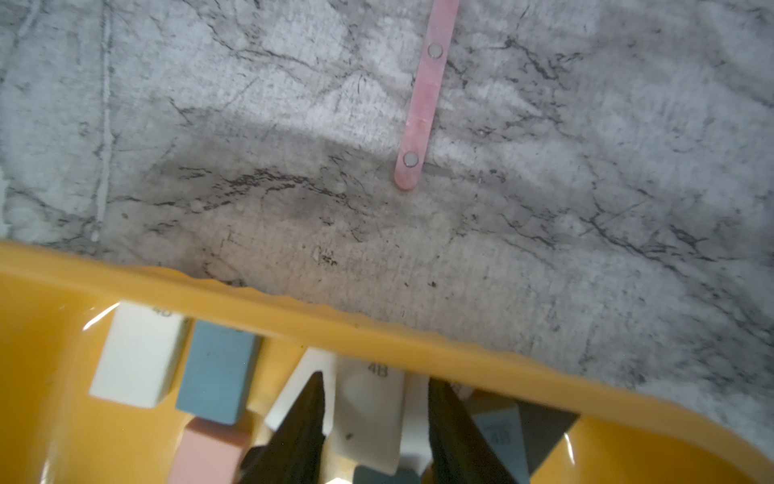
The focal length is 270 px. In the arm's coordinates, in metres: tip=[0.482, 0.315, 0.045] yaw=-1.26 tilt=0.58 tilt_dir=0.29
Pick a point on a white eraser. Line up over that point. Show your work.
White eraser: pixel (367, 414)
Spot straight below the gripper: (379, 390)
Offset right in the picture ~ -0.004 m
Offset up in the picture ~ -0.007 m
Picture right, in the arm's axes = (cos(yaw), sin(yaw)) = (cos(-1.26), sin(-1.26)) = (0.306, -0.952)
Picture up, in the arm's axes = (-sin(yaw), cos(yaw)) = (0.952, 0.306)
Move = offset right * picture right + offset up * picture up = -0.004 * (0.306, -0.952) + (-0.007) * (0.952, 0.306) = (-0.008, 0.002) m
Goal = tip + move = (0.482, 0.315) + (-0.008, 0.002) = (0.474, 0.317) m
Length of the move = sqrt((-0.008)**2 + 0.002**2) = 0.008 m
Lined up to begin with (within 0.02 m)? 0.008 < 0.02, so yes
